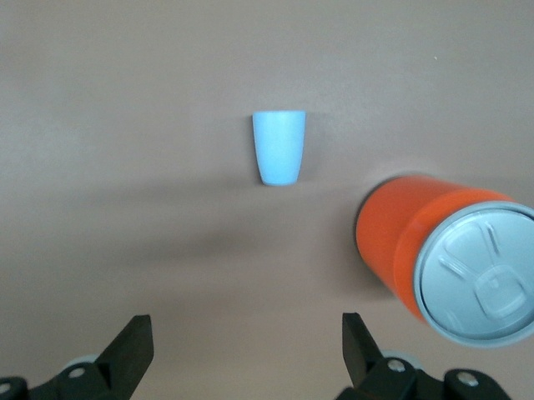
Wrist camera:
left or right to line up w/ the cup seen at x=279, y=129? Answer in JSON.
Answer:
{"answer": "right"}
